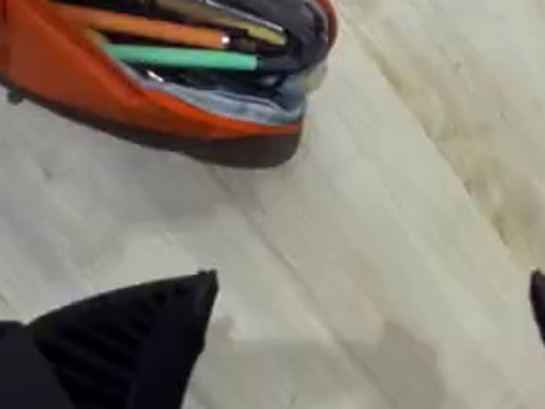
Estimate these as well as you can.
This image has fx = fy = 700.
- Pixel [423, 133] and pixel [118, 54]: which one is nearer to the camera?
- Pixel [118, 54]
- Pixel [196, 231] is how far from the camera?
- 0.451 m
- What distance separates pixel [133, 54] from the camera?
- 0.405 m
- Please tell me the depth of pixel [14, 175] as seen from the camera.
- 0.440 m
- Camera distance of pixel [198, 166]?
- 0.456 m
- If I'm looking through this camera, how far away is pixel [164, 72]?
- 0.417 m
